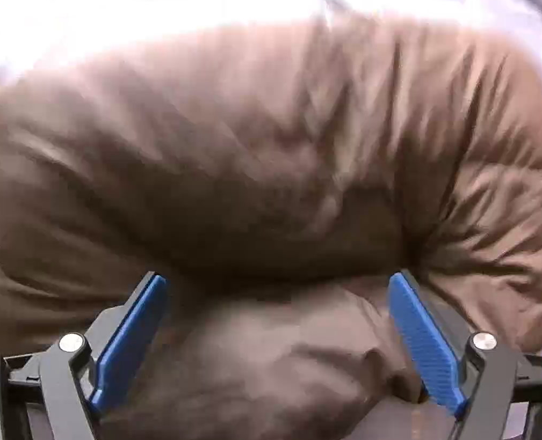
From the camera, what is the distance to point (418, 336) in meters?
0.088

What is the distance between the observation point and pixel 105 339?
0.078 m

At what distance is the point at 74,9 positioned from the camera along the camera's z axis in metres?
0.318

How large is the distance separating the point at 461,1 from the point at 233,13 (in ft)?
0.846

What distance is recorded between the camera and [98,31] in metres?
0.299

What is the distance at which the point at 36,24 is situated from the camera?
0.324 m

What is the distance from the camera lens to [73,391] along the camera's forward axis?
0.056m

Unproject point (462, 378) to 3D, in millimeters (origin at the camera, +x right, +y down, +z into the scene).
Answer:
(45, 40, 63)

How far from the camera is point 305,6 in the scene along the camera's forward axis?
0.276 metres

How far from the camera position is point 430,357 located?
7.8cm

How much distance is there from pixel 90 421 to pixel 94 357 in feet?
0.079

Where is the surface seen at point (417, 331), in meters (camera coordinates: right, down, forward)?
(0.044, 0.035, 0.088)

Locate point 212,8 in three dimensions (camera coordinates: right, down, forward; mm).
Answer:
(-62, -217, 288)

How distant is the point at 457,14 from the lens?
10.21 inches

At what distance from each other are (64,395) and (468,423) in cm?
8.2
